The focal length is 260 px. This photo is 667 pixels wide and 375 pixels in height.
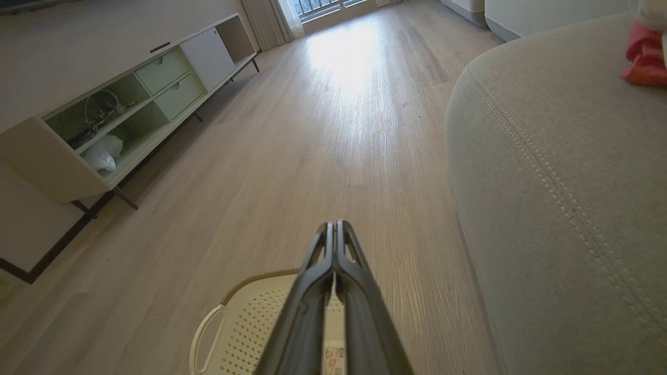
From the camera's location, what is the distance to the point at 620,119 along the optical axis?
0.202 m

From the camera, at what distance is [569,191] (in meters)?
0.195

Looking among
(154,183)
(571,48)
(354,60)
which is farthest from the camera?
(354,60)

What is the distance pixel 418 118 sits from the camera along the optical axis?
3.228 ft

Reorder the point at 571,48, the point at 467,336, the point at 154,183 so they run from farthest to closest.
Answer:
the point at 154,183
the point at 467,336
the point at 571,48

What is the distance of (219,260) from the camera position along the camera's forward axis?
77.4 cm

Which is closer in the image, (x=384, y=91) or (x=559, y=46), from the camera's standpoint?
(x=559, y=46)

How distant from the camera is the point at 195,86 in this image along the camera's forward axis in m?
1.615

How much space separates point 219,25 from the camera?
6.506ft

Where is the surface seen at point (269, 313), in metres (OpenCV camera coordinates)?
(-0.120, 0.242, 0.491)

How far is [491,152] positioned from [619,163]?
0.123m

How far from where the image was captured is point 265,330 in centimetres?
50.0

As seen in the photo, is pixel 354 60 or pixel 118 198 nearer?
pixel 118 198

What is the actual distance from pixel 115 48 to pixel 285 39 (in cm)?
205.7

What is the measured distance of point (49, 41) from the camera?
117.4 centimetres

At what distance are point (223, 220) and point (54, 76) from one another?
119.1 cm

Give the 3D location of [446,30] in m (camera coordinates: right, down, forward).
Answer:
(0.724, -0.988, 1.623)

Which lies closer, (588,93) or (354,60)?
(588,93)

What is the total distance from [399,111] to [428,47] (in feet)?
2.391

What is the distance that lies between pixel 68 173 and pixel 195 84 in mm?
867

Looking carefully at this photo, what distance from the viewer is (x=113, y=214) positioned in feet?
4.124

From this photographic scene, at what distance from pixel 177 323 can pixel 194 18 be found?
2.467m

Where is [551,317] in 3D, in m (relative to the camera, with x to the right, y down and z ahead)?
(0.165, 0.098, 0.189)
